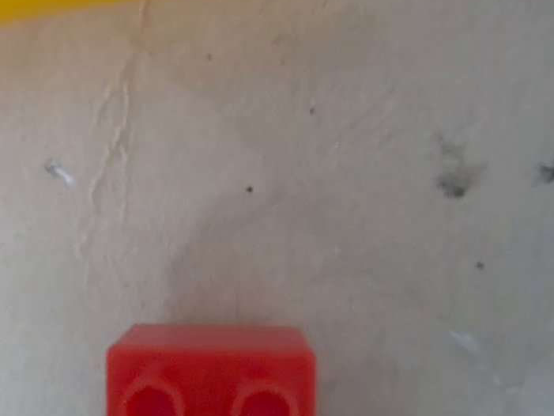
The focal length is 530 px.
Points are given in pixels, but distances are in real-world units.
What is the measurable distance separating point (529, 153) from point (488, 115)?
1.0cm

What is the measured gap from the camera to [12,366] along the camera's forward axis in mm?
106

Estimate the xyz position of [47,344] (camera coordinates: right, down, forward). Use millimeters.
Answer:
(-49, 27, 106)

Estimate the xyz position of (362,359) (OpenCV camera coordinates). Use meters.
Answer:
(0.016, 0.028, 0.106)

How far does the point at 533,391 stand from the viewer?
0.106 meters

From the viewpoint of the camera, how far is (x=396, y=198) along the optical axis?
107 millimetres

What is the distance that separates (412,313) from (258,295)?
3.0cm

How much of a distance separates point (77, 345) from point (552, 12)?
0.109 m

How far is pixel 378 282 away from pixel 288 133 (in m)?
0.032

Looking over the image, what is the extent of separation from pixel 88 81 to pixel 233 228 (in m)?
0.041

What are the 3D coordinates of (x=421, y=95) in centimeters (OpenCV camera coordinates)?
(2.6, -1.9, 10.7)

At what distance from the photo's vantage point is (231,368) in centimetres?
7.6

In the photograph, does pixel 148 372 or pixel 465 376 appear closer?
pixel 148 372

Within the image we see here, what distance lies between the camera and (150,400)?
0.246 ft

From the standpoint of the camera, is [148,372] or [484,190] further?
[484,190]

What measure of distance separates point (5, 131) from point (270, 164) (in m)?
0.056

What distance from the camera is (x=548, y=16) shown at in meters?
0.108

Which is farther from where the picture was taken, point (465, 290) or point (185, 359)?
point (465, 290)

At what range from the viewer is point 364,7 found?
0.108 m

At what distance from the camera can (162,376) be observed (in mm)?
75

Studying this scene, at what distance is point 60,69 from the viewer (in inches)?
4.21
